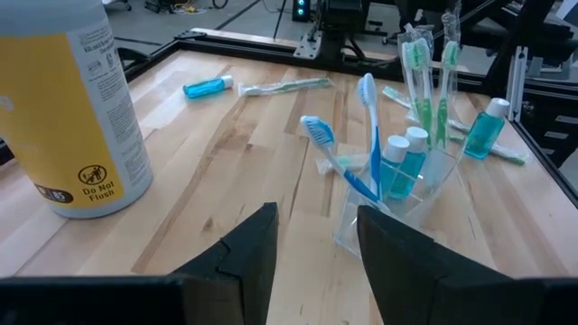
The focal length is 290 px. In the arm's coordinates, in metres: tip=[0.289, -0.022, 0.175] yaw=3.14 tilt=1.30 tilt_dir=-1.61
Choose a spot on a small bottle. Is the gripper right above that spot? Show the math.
Small bottle: pixel (489, 125)
Where the gripper would land: below the picture
Offset right in the picture ≈ 0.288 m
Offset up in the picture ≈ 0.297 m
Picture right, in the arm's axes = (cos(yaw), sin(yaw)) = (cos(3.14), sin(3.14)) = (-1.000, 0.002)
Picture up, in the arm's axes = (-sin(yaw), cos(yaw)) = (-0.002, -1.000)
Move = offset right × picture right + offset up × picture up = 0.288 × (-1.000, 0.002) + 0.297 × (-0.002, -1.000) = (-0.289, -0.296) m
Target = tip + move = (0.289, -0.022) + (-0.289, -0.296) = (0.000, -0.318) m
Length of the move = √((-0.289)² + (-0.296)²) = 0.414 m
Lined up (within 0.02 m)? 0.414 ≥ 0.02, so no
